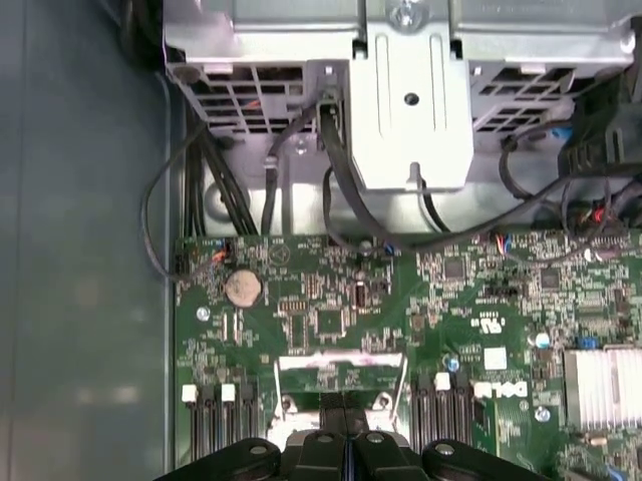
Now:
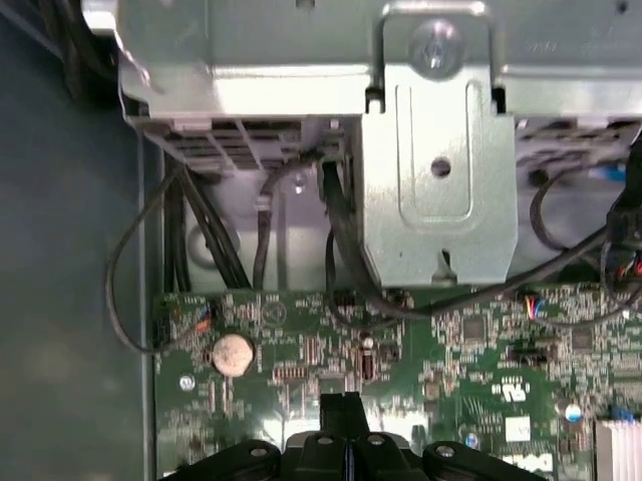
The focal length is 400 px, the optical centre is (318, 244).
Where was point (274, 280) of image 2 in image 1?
[279, 229]
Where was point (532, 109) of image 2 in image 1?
[482, 56]
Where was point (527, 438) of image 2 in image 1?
[503, 367]
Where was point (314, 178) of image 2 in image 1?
[314, 141]
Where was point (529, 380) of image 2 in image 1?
[504, 314]
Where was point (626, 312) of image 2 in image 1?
[587, 253]
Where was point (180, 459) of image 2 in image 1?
[195, 382]
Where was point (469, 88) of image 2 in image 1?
[433, 40]
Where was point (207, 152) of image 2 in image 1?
[224, 110]
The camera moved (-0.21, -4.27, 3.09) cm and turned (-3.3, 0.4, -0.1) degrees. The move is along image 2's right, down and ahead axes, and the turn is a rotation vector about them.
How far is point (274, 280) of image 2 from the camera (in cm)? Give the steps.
In image 1: (279, 229)
Lens distortion: small
Without the rotation = (279, 229) rotated by (3.3, -0.4, 0.1) degrees = (276, 206)
Disparity in y = 206 - 280 = -74 px
Pixels from centre = 206 - 244 = -38 px
Depth = (focal length * move down - pixels from centre * move ahead) / disparity = (400 * (-4.27) - (-38) * 3.09) / (-74) = (-1708 - (-117.42)) / (-74) = -1590.58 / (-74) = 21.5 cm
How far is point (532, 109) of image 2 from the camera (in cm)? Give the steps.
In image 1: (482, 56)
Lens distortion: small
Without the rotation = (482, 56) rotated by (3.3, -0.4, 0.1) degrees = (484, 28)
Disparity in y = 28 - 109 = -81 px
Pixels from centre = 28 - 244 = -216 px
Depth = (focal length * move down - pixels from centre * move ahead) / disparity = (400 * (-4.27) - (-216) * 3.09) / (-81) = (-1708 - (-667.44)) / (-81) = -1040.56 / (-81) = 12.8 cm
